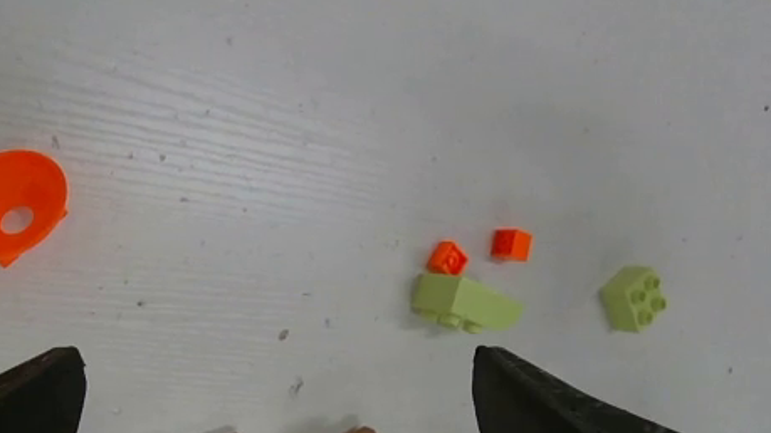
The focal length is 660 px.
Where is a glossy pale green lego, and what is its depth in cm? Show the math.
Pixel: (632, 297)
Edges: (610, 320), (657, 276)
Apparent size = √((657 - 610)² + (320 - 276)²) = 64 px
Physical size ≈ 4.0 cm
Distance = focal length · physical size / apparent size = 660 · 4.0 / 64 = 41.2 cm
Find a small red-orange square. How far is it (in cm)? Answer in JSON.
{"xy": [449, 259], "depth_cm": 35.1}
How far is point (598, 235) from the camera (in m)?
0.42
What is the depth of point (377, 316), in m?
0.34
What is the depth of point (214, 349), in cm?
29.7
